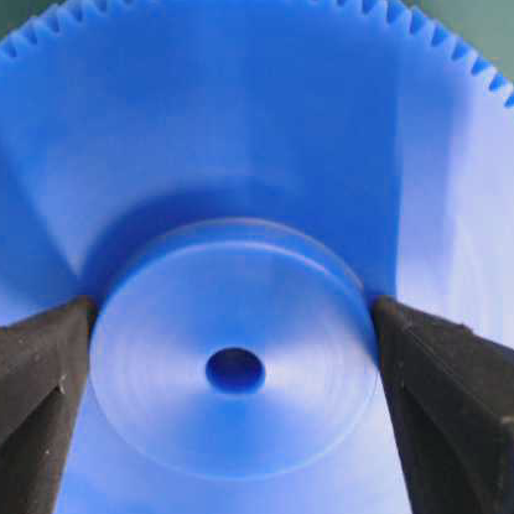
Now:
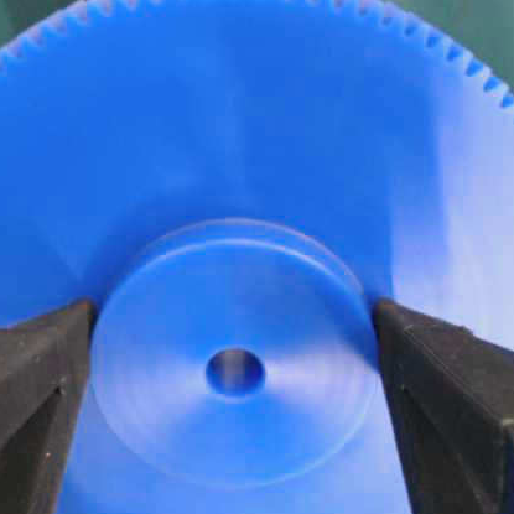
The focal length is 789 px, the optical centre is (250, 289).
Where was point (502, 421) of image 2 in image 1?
on the gripper
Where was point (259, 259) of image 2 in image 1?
moved
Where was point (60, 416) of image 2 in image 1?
on the gripper
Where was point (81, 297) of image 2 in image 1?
moved
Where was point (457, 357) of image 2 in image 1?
on the gripper
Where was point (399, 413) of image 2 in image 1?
on the gripper
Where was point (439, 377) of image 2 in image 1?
on the gripper
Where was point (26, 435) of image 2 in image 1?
on the gripper
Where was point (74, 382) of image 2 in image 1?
moved
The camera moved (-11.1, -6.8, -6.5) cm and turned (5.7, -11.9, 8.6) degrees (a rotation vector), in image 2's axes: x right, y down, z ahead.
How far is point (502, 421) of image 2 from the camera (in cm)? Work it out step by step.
Match in image 1: it moves with the camera, so can't triangulate
Depth ~ 9.6 cm
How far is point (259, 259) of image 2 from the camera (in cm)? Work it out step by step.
Match in image 1: it moved, so can't triangulate
Depth ~ 15.2 cm
